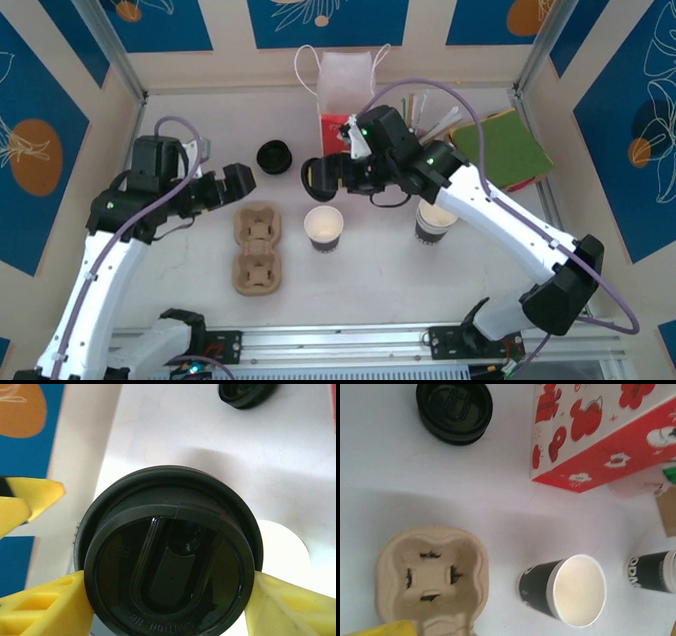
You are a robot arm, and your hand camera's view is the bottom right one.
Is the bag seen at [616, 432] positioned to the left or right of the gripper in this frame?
right
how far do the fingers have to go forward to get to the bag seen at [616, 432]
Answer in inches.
9.1 inches
